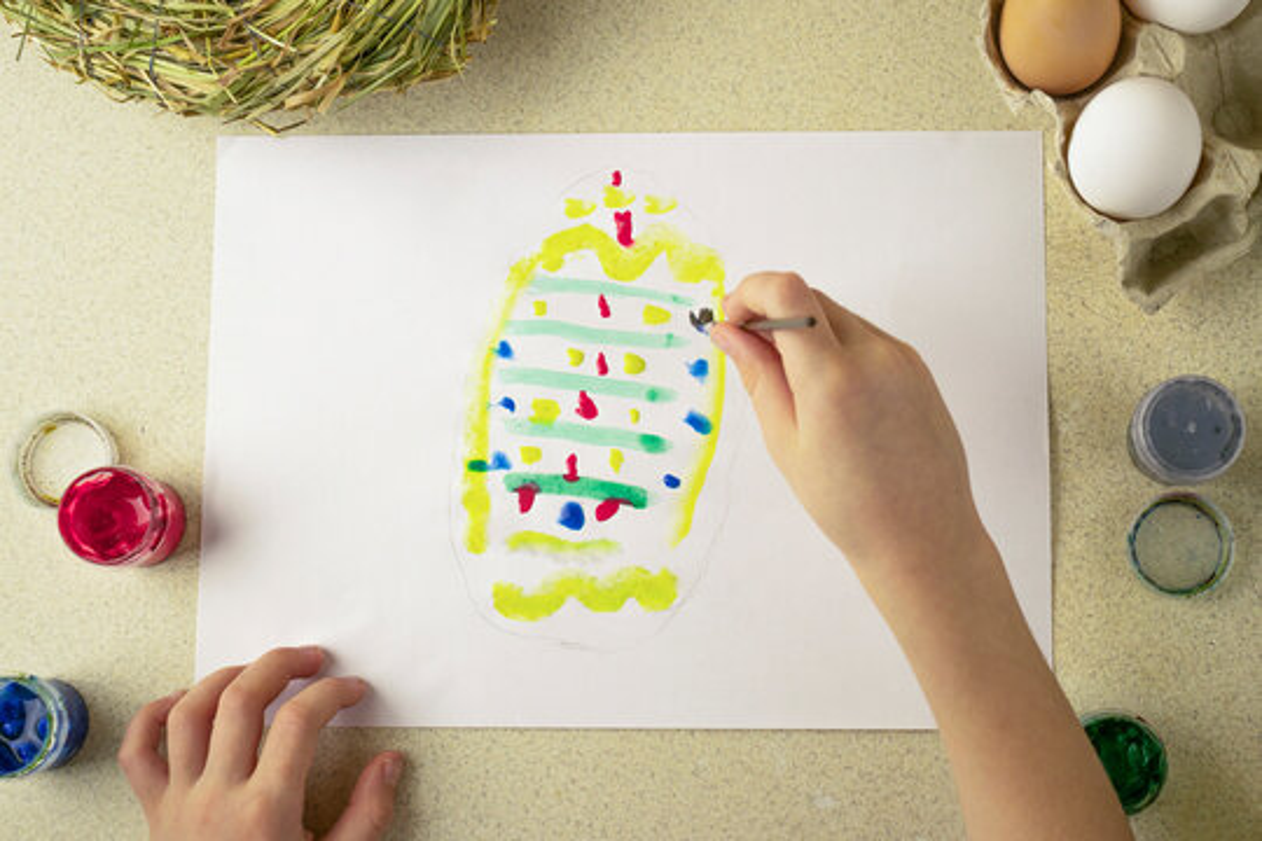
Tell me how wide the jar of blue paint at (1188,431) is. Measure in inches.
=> 1.4 in.
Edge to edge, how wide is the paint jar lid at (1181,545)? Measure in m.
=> 0.038 m.
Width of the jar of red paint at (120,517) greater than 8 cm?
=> No.
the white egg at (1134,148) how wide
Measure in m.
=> 0.045 m.
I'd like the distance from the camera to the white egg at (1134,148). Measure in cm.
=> 45.4 cm.
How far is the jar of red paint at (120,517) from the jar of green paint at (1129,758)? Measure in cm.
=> 36.3 cm.
